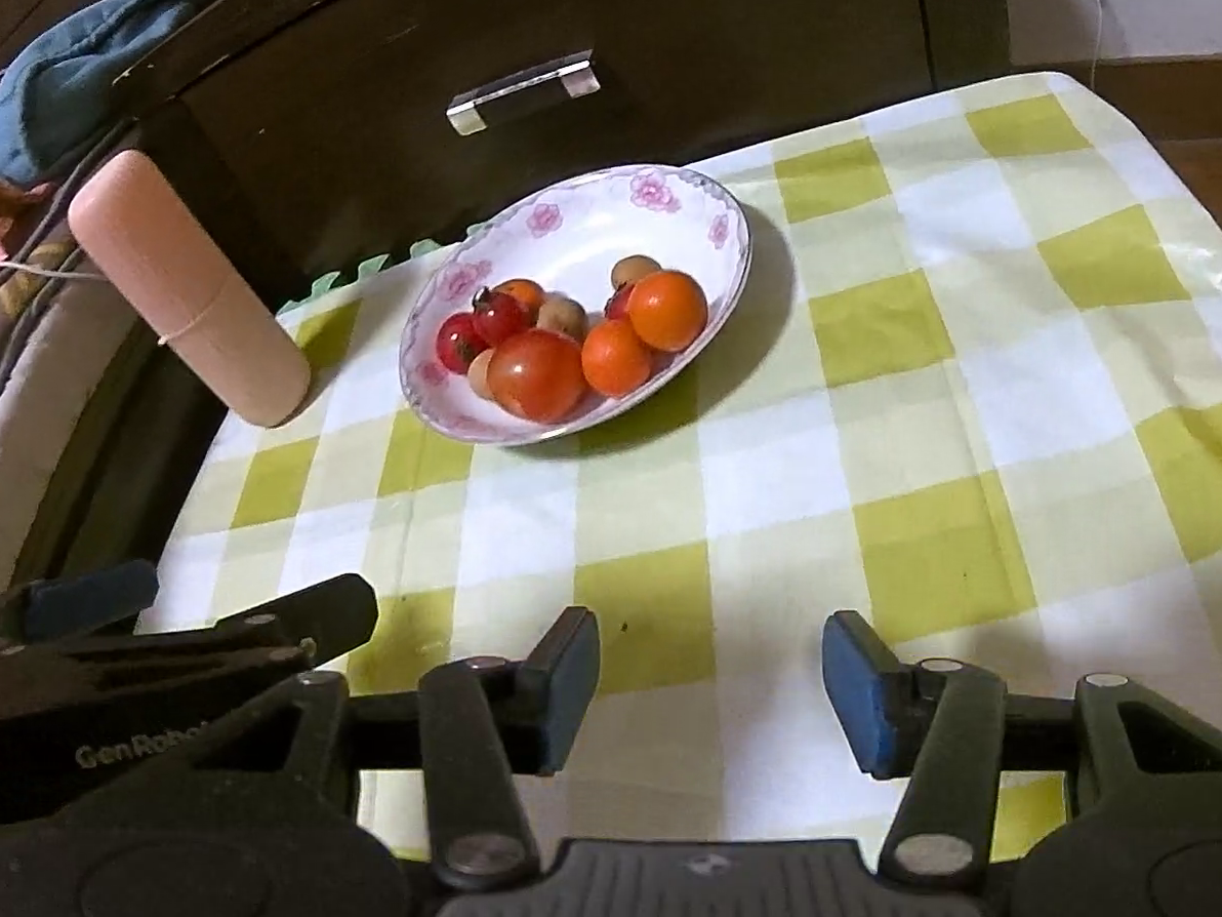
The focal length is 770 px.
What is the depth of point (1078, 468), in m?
0.257
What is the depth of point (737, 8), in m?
0.364
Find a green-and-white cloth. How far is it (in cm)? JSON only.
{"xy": [1000, 406], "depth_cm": 28.4}
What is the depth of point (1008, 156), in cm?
35.6
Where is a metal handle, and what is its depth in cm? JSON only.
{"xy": [522, 91], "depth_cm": 38.6}
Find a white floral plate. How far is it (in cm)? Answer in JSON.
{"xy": [561, 239], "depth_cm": 41.5}
